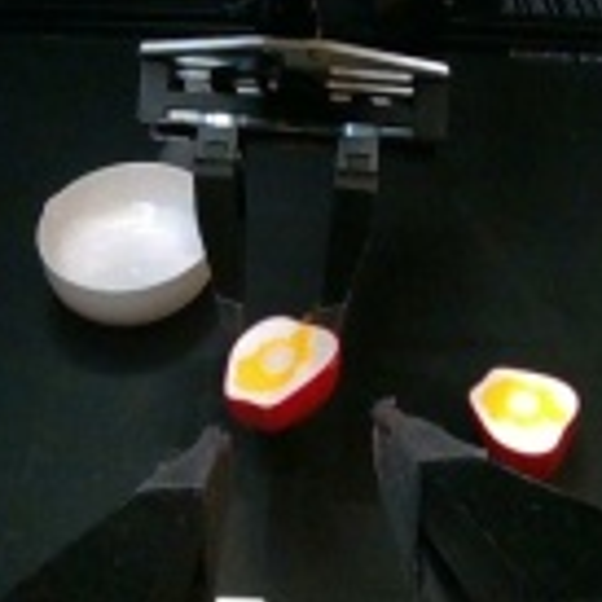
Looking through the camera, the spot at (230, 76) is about 31 centimeters away.
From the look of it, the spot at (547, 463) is 36 centimeters from the camera.
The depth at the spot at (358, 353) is 42 centimeters.
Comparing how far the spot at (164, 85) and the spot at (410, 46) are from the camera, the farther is the spot at (410, 46).
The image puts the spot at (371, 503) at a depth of 35 centimeters.
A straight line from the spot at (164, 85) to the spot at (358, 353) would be 18 centimeters long.
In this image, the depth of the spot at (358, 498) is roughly 36 centimeters.
